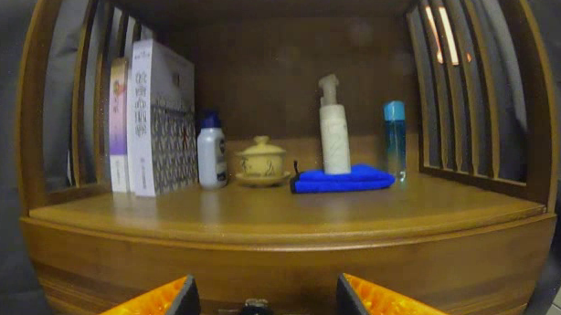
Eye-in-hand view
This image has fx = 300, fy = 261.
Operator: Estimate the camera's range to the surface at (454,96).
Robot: I'd say 39.2cm.
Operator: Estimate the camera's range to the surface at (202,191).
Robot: I'd say 41.9cm.
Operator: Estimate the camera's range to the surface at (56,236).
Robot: I'd say 22.3cm.
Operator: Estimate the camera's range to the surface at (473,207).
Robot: I'd say 23.8cm.
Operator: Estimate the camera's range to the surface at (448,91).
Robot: I'd say 41.1cm.
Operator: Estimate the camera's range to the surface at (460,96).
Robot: I'd say 38.8cm.
